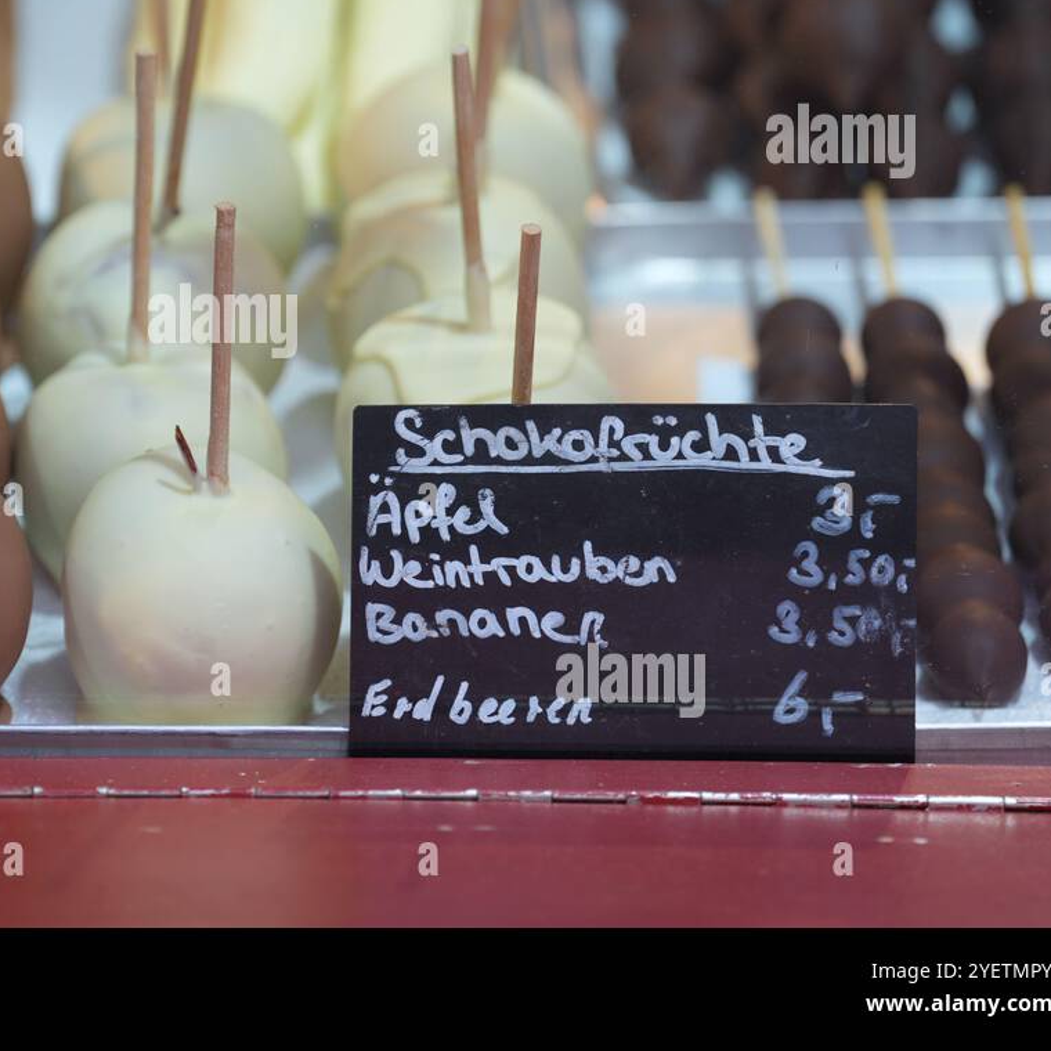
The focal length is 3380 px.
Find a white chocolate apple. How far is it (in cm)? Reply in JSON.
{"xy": [198, 595], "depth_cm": 88.9}
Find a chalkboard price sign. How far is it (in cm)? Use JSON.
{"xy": [635, 582], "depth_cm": 87.0}
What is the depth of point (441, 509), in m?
0.87
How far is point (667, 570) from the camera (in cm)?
87.0
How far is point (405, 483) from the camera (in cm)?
86.8
